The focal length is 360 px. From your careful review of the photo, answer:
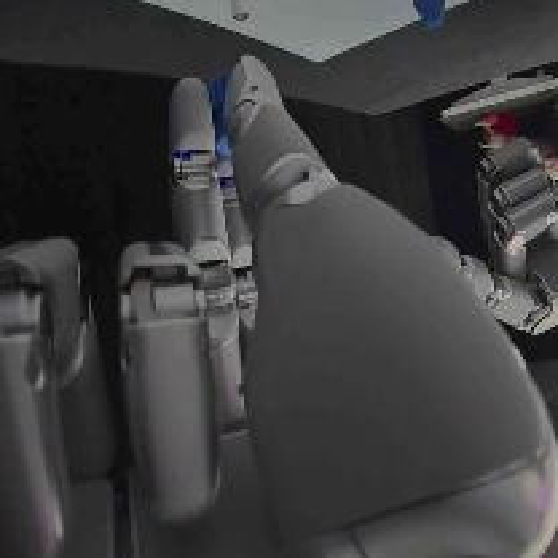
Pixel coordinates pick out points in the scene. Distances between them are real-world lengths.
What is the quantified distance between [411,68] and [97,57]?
35.5 centimetres

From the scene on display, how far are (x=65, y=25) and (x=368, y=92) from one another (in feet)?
1.371

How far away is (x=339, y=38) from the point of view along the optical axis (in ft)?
0.840

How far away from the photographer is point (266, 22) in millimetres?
207

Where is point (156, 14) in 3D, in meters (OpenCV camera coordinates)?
(-0.072, -0.116, 0.174)

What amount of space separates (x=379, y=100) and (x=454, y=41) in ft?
0.732

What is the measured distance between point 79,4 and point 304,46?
0.173 m

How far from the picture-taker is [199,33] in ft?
0.685

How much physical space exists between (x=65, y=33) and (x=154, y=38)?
58mm

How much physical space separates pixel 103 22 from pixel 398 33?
0.801ft

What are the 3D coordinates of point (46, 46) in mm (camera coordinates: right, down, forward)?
(-137, -101, 166)

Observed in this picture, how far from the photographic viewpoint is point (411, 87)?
1.608 feet

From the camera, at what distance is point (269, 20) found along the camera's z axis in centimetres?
20.3

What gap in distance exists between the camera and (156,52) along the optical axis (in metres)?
0.221

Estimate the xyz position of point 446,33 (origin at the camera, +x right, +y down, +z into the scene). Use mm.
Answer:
(162, -188, 289)

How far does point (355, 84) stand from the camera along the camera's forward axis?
1.381 ft

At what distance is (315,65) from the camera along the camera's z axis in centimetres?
32.1

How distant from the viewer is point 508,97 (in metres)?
1.416
